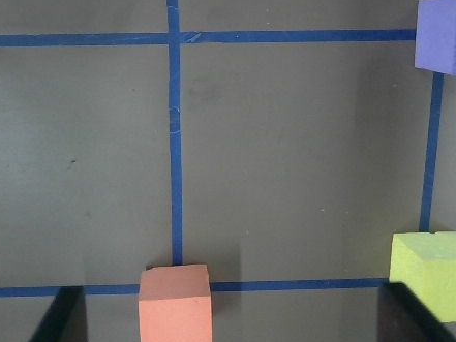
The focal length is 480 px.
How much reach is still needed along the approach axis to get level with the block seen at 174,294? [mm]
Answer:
237 millimeters
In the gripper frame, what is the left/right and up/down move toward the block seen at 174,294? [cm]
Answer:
left 3.0 centimeters, down 11.1 centimeters
